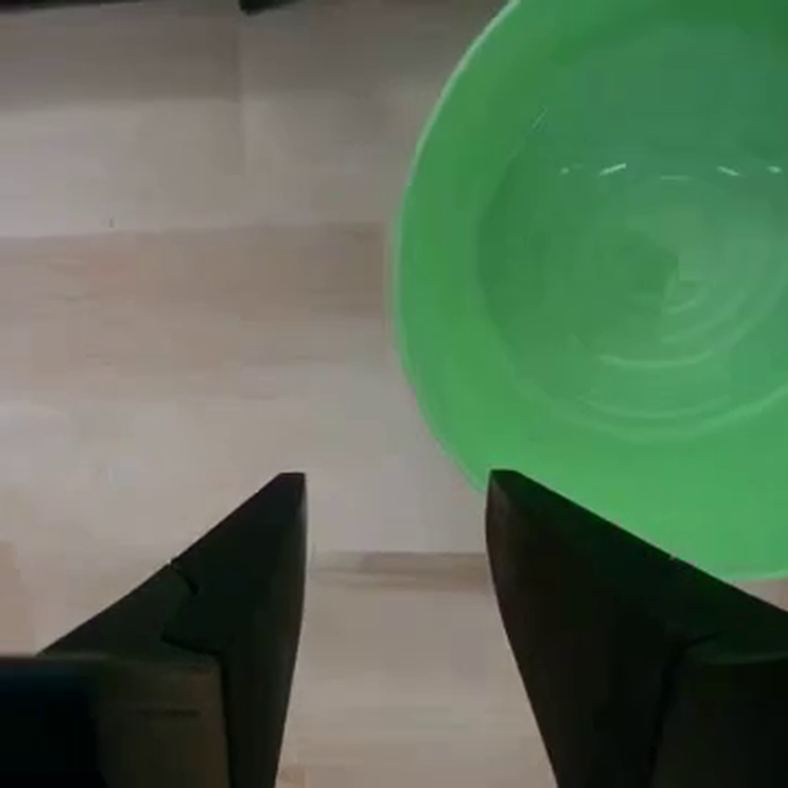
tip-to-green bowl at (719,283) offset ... 7.6 centimeters to the right, 2.2 centimeters up, 6.7 centimeters forward
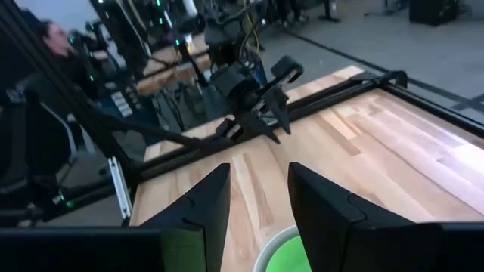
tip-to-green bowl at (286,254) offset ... 5.4 centimeters to the right, 22.4 centimeters down, 17.1 centimeters forward
